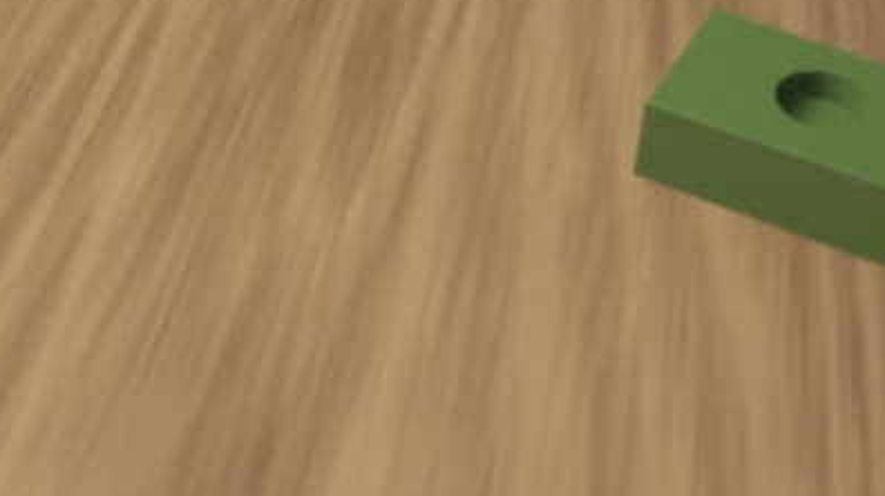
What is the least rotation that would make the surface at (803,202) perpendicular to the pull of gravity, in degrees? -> 90 deg
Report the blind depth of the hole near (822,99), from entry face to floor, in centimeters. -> 1.0 cm
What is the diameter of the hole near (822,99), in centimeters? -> 2.8 cm
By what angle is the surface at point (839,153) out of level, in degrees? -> 0 deg
